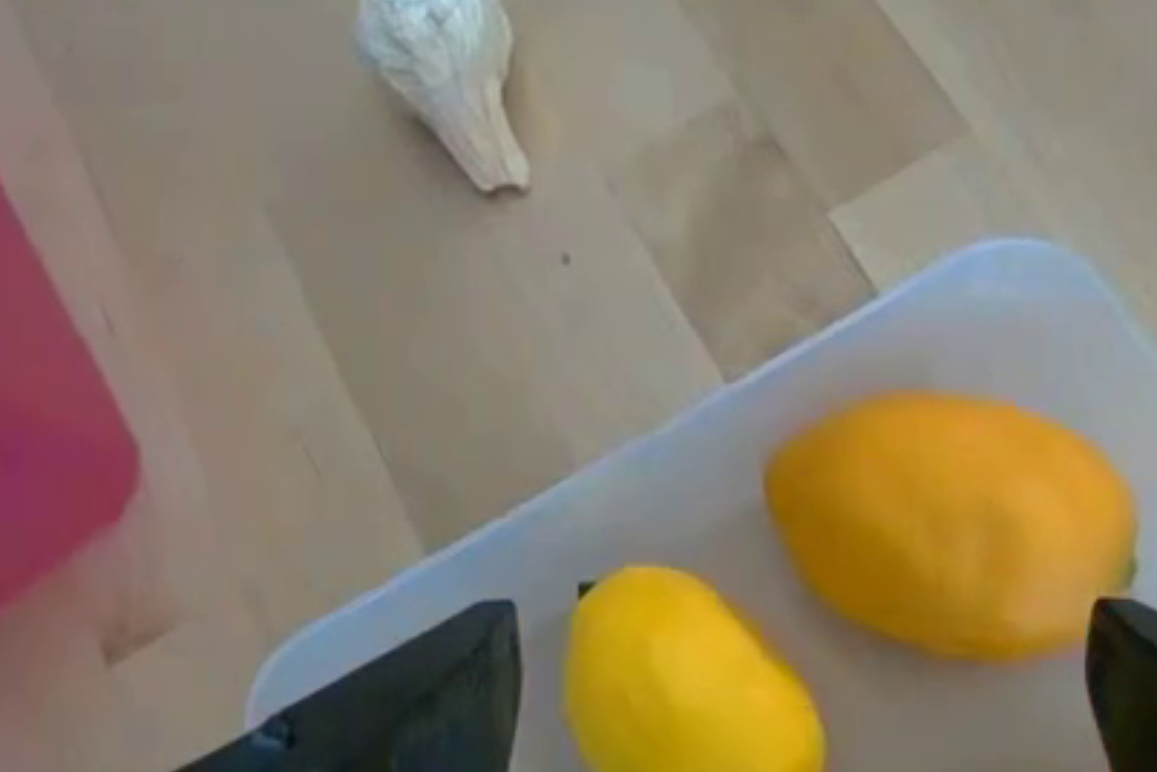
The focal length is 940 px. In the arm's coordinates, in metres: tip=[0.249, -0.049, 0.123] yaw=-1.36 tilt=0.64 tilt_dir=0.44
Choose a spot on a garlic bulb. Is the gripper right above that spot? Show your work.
Garlic bulb: pixel (444, 73)
Spot straight below the gripper: (843, 699)
Offset right in the image ≈ -0.101 m
Offset up in the image ≈ 0.165 m
Image right, in the arm's axes = (cos(yaw), sin(yaw)) = (cos(-1.36), sin(-1.36)) = (0.209, -0.978)
Image up, in the arm's axes = (-sin(yaw), cos(yaw)) = (0.978, 0.209)
Move = offset right × image right + offset up × image up = -0.101 × (0.209, -0.978) + 0.165 × (0.978, 0.209) = (0.140, 0.133) m
Target = tip + move = (0.249, -0.049) + (0.140, 0.133) = (0.389, 0.084) m
Length of the move = √(0.140² + 0.133²) = 0.193 m
Lined up (within 0.02 m)? 0.193 ≥ 0.02, so no
